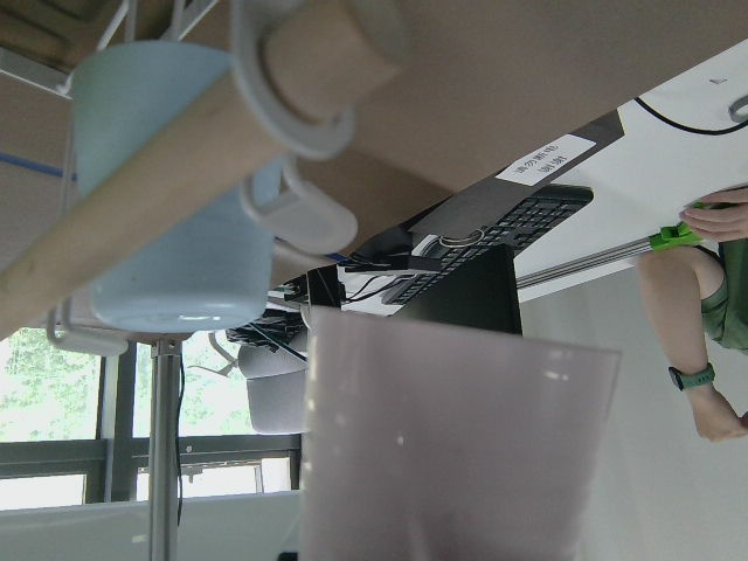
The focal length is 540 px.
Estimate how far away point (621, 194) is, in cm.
73.3
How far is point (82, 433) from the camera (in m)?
2.010
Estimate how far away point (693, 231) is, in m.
0.827
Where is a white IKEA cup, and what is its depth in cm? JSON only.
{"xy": [452, 437], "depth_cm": 9.2}
